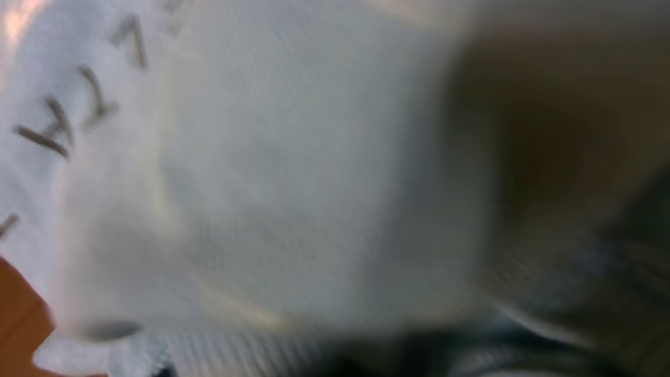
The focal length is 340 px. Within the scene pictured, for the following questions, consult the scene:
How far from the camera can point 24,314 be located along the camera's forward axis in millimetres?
429
